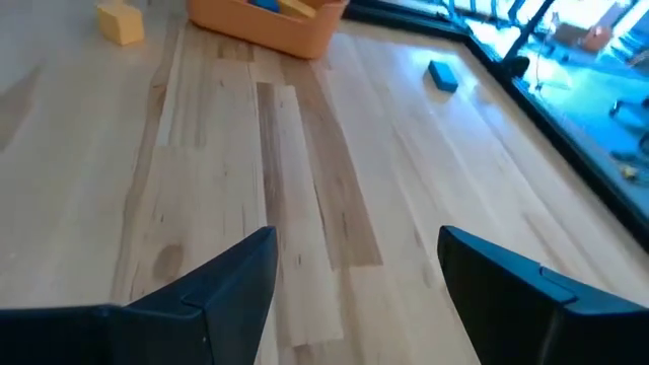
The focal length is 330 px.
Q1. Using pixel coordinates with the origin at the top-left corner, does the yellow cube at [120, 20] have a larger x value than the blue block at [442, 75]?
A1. no

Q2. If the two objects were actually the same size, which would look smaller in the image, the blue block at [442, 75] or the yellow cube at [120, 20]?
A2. the blue block

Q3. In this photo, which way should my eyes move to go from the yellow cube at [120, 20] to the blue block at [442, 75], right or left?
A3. right

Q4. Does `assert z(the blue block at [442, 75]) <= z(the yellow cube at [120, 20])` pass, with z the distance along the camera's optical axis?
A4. no

